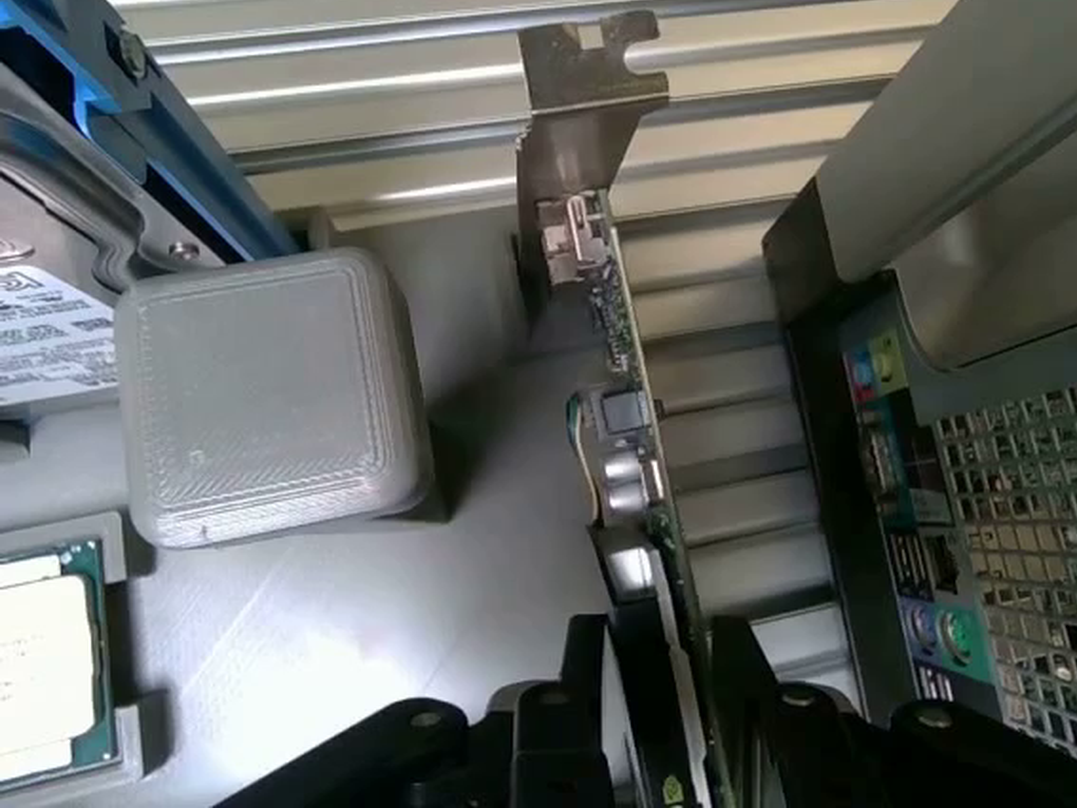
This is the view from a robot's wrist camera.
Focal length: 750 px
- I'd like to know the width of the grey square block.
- Approximately 3.0 cm.
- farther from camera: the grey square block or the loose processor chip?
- The loose processor chip.
